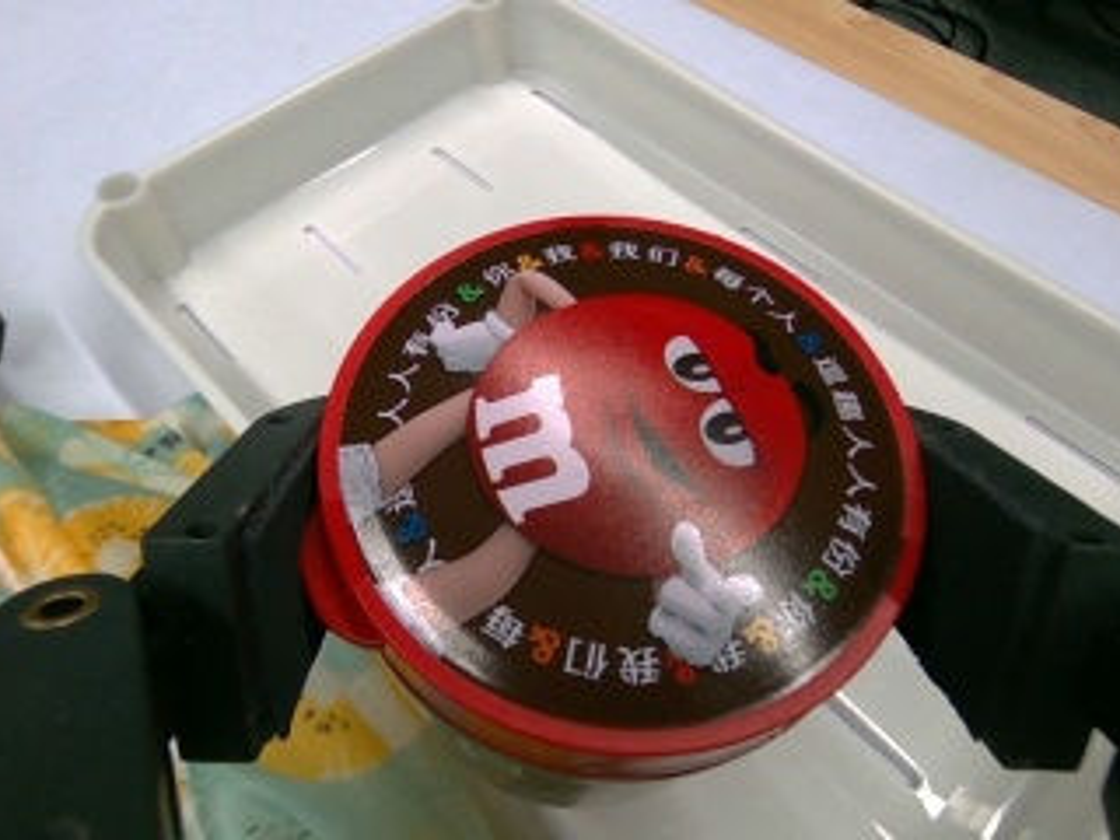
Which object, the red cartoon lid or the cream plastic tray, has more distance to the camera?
the cream plastic tray
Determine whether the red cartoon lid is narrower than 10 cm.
yep
